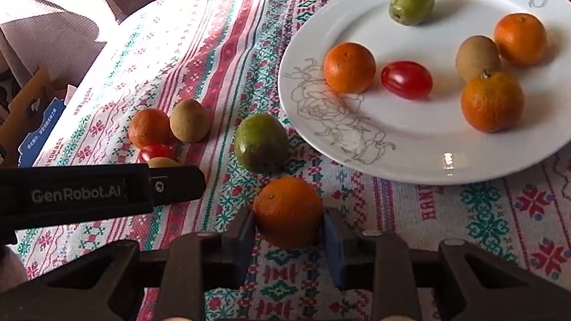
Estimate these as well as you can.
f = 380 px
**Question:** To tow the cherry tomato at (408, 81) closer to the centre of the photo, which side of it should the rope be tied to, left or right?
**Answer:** left

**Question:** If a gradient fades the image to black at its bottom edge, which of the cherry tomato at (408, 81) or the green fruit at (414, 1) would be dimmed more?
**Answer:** the cherry tomato

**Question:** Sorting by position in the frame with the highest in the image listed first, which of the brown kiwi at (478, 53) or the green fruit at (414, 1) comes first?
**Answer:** the green fruit

